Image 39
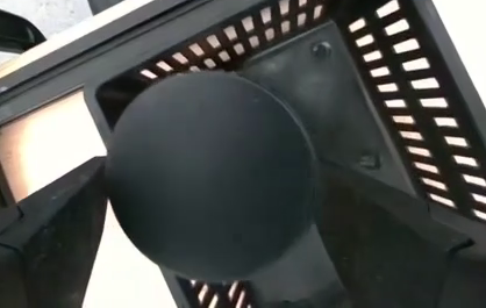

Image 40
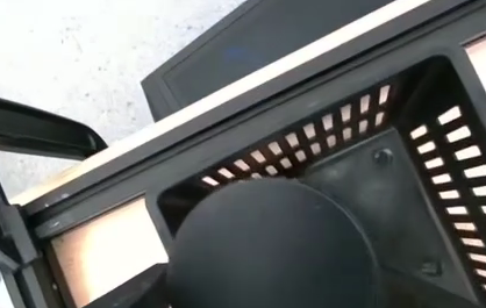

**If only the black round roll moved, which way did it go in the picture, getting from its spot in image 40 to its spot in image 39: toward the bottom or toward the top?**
Toward the top

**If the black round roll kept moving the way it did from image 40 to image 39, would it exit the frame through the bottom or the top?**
The top

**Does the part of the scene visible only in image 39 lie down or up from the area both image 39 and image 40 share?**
Down

